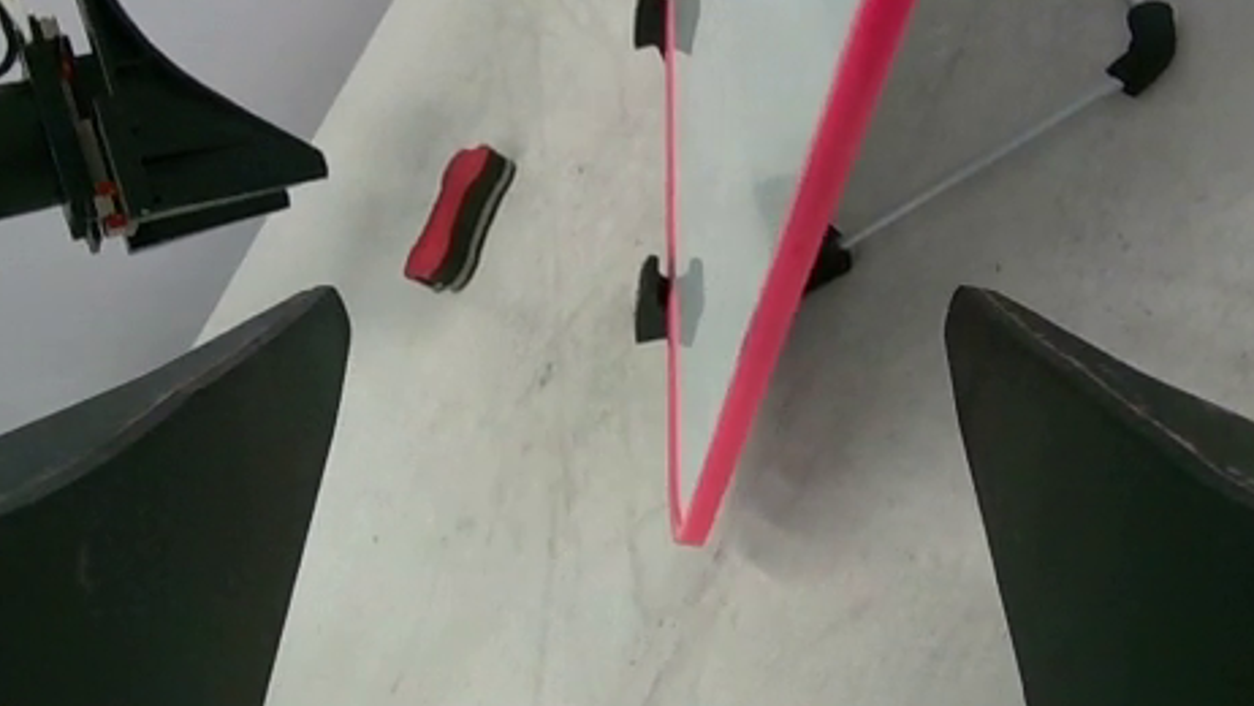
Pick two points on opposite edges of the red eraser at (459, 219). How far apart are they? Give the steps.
Physical size ≈ 7.3 cm
Edges: (431, 287), (490, 147)
Size in the image = √((490 − 431)² + (287 − 147)²) = 152 px
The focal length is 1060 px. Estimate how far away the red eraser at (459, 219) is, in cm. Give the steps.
Depth = focal length × physical size / size in the image = 1060 × 7.3 / 152 = 50.9 cm
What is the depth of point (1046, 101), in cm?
29.0
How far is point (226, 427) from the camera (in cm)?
11.1
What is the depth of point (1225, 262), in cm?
23.2
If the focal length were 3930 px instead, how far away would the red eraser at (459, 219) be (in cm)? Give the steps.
Depth = focal length × physical size / size in the image = 3930 × 7.3 / 152 = 188.7 cm
